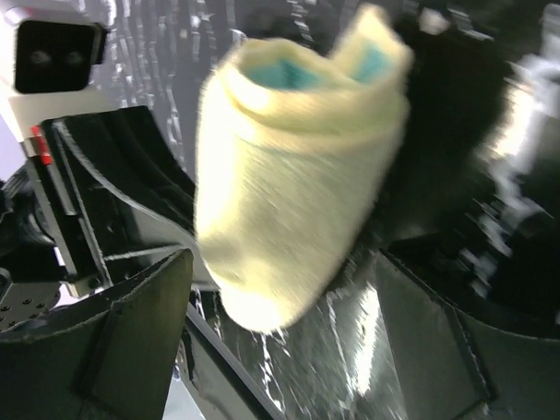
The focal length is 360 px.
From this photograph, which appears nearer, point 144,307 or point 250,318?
point 144,307

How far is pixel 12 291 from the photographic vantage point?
0.26 m

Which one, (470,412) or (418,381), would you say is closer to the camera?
(470,412)

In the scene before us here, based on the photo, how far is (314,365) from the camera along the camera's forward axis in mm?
216

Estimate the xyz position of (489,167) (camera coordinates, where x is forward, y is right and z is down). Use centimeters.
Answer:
(10.8, 6.4, -1.3)

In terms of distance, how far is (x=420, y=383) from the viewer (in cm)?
9.9

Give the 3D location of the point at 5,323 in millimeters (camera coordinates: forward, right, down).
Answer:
(275, -209, 86)

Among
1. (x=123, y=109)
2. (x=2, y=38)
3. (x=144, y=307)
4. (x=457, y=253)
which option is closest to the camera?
(x=144, y=307)

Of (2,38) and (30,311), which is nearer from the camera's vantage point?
(2,38)

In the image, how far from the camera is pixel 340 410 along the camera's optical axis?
204 millimetres

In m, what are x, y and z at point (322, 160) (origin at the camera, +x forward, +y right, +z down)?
(0.105, 0.012, -0.014)

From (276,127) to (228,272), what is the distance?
0.08m

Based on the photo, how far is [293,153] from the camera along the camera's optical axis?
0.338 ft

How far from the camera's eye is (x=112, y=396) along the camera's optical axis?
3.20 inches

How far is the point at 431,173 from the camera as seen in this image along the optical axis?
124mm

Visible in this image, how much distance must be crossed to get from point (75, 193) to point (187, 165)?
4.68 inches

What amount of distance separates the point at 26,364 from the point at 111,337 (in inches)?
1.03

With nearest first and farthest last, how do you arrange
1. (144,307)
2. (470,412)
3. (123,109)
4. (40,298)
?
(470,412), (144,307), (123,109), (40,298)

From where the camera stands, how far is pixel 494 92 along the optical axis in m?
0.10

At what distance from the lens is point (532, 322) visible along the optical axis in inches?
2.96

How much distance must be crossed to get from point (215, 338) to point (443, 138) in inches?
11.91

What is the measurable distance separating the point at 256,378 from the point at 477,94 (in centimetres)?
26.2

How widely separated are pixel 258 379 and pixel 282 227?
8.21 inches
